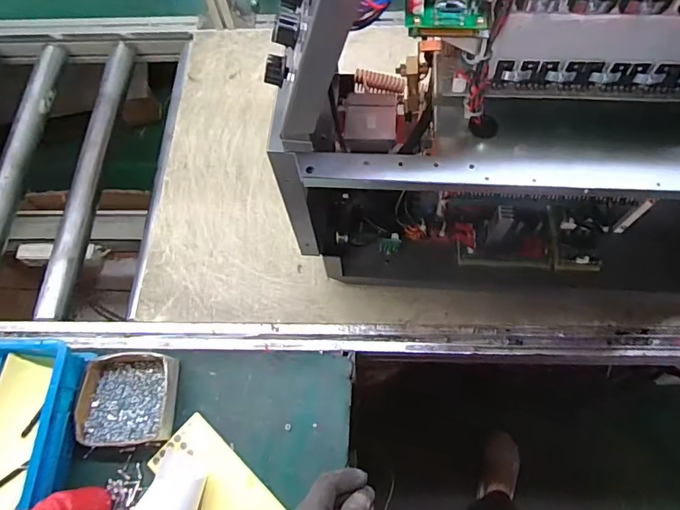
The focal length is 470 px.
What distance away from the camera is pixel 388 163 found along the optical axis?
1.536 feet

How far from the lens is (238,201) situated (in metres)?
0.774

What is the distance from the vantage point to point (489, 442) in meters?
1.242

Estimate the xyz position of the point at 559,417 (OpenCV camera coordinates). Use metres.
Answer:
(0.592, 0.438, 1.249)

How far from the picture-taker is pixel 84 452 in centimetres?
61.5

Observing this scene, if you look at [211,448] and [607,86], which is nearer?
[607,86]

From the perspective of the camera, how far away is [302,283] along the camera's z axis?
0.720 m

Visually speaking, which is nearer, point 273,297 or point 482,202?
point 482,202

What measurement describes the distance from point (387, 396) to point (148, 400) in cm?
73.6

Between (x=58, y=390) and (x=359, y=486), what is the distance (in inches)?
14.90

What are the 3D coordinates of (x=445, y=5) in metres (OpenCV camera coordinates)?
(0.077, -0.182, 0.336)

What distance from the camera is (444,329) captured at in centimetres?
68.3

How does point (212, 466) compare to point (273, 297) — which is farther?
point (273, 297)

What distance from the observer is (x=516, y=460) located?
1233 mm

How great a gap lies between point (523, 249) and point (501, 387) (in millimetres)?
728

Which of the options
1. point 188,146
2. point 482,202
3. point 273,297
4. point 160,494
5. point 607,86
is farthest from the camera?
point 188,146

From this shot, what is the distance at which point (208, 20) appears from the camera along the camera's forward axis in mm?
932

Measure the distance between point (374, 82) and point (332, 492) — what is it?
1.808 ft

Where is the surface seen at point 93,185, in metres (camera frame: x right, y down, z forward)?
(-0.428, -0.122, 0.822)

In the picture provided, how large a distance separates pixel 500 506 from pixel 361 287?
0.810m

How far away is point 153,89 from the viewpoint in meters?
1.590

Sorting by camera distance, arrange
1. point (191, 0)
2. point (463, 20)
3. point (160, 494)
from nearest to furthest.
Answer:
1. point (463, 20)
2. point (160, 494)
3. point (191, 0)

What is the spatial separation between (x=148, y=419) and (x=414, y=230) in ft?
1.410
